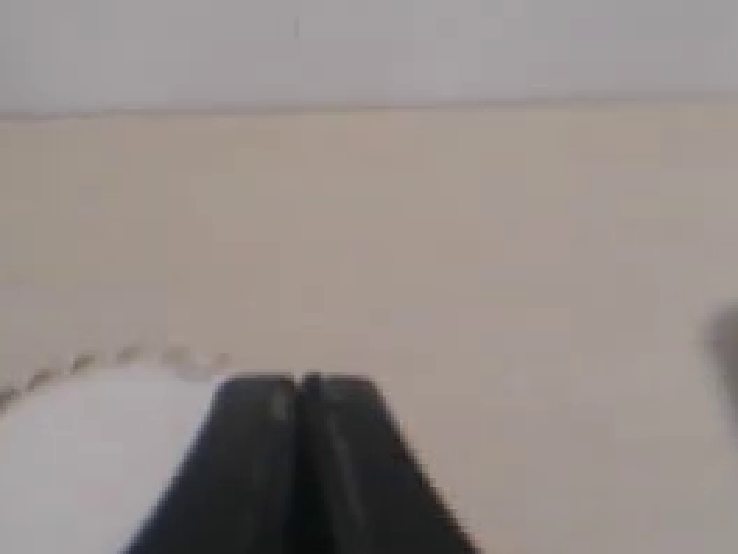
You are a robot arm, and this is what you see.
Along the camera's viewing axis, the surface at column 649, row 348 is 58 cm out.
Along the camera's viewing axis, the surface at column 292, row 197 is 61 cm out.
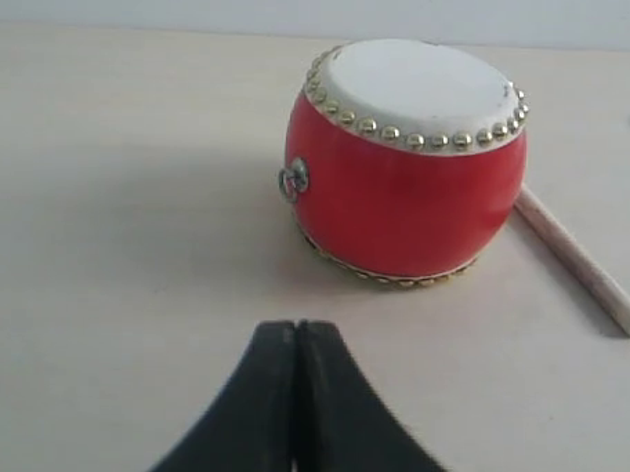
Along the camera's viewing axis, the surface at column 411, row 43 is 42 cm out.
Along the camera's viewing axis, the surface at column 311, row 112 is 37 cm out.
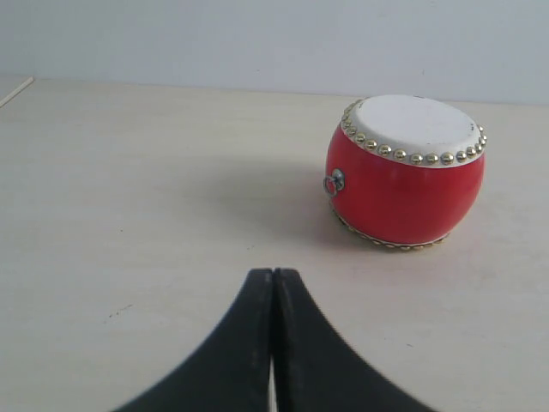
Along the camera's viewing axis, the surface at column 537, row 274 is 38 cm out.
Along the camera's viewing axis, the surface at column 24, row 64 is 67 cm out.
